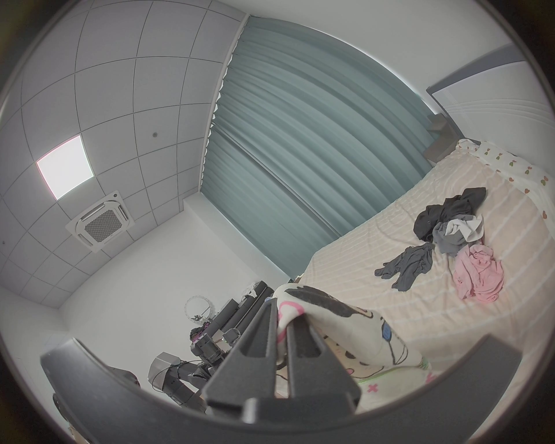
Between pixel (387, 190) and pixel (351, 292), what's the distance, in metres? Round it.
1.14 m
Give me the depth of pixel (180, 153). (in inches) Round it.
80 in
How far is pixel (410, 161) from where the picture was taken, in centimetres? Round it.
105 cm
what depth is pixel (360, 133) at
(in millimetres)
1185 mm
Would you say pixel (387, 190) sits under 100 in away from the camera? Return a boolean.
true
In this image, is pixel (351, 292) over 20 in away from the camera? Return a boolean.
true
